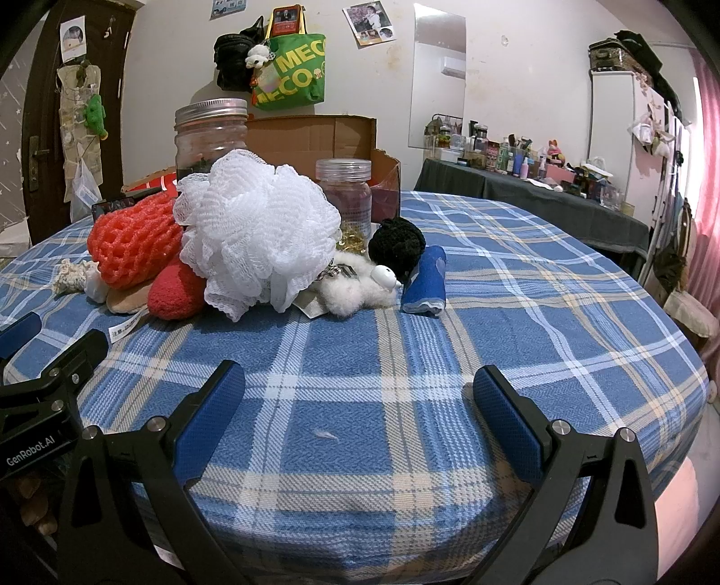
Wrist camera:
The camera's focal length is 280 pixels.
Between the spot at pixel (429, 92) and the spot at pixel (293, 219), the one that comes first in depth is the spot at pixel (293, 219).
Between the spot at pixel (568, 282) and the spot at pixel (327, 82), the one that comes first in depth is the spot at pixel (568, 282).
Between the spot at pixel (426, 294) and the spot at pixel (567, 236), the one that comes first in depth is the spot at pixel (426, 294).
